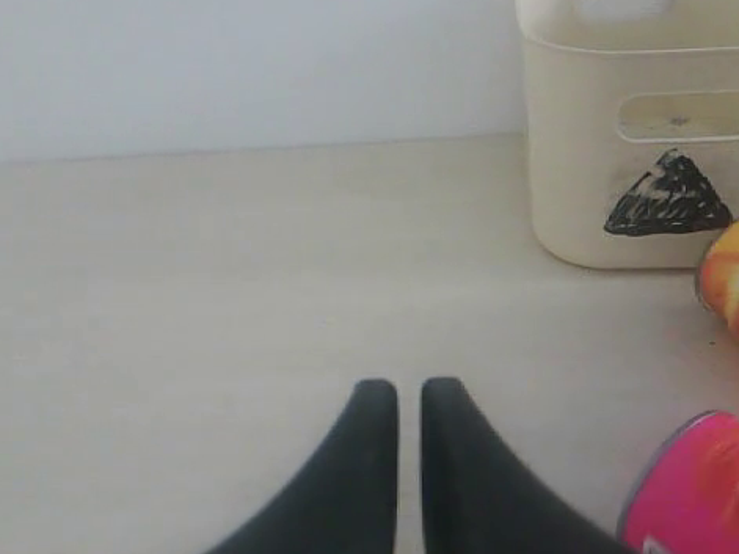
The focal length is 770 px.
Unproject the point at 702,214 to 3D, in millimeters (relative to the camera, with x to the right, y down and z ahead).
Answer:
(194, -37, 442)

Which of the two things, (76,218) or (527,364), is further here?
(76,218)

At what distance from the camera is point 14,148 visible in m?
0.72

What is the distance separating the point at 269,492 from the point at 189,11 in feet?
1.39

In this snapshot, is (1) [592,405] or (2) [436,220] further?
(2) [436,220]

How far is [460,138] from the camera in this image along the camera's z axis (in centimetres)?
68.3

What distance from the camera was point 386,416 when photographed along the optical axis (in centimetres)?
10.2

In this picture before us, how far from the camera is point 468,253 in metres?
0.52

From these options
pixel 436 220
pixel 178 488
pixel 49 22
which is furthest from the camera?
pixel 49 22

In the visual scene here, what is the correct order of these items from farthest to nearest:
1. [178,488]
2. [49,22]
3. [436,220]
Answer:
[49,22], [436,220], [178,488]

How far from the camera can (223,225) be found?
59.1 centimetres

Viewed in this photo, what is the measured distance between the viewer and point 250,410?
41.3 centimetres

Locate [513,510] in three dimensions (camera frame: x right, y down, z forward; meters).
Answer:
(0.014, 0.022, 0.074)

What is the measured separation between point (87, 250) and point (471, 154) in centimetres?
31.4

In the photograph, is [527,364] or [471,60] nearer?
[527,364]

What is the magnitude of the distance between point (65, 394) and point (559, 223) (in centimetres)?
30.5

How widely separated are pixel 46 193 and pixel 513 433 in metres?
0.47

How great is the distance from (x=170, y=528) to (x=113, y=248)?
27.6 centimetres

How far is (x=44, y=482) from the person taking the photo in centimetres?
38.6

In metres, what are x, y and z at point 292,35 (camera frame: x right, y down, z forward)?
(-0.063, -0.199, 0.637)

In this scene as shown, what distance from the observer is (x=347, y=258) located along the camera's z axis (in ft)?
1.74

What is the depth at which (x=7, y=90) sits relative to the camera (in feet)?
2.24

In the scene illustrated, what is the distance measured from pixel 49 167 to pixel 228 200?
0.20m
